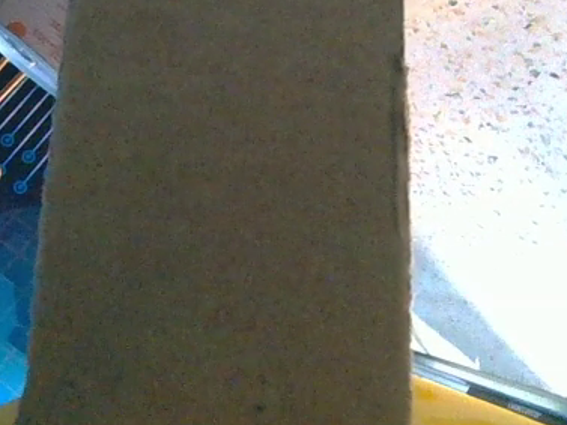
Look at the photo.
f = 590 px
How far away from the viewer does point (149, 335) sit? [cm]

6.6

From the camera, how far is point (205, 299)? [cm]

6.7

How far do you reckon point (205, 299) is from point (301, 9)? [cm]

3.7

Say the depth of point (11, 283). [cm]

75.4

